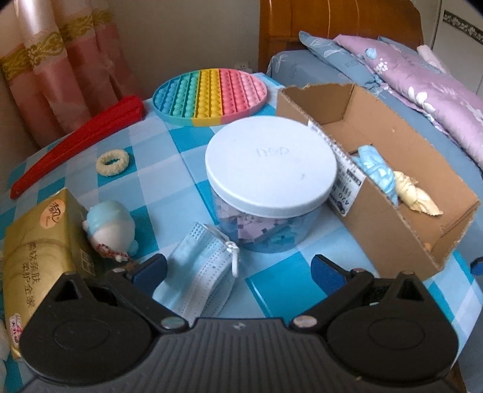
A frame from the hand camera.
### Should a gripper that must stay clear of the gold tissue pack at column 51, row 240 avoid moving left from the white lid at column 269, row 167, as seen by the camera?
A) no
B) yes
B)

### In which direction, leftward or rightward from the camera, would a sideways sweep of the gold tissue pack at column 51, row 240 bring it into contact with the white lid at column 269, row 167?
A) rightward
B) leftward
A)

